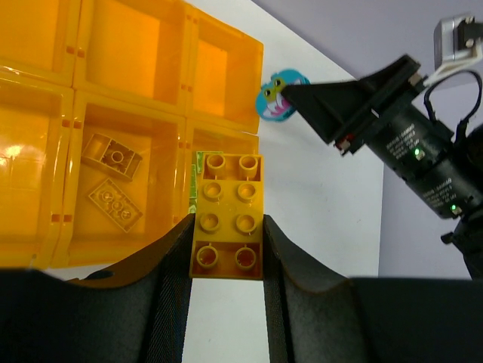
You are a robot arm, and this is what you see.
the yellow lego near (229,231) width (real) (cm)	3.0
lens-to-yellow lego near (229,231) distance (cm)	13.1
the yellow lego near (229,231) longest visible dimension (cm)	6.0
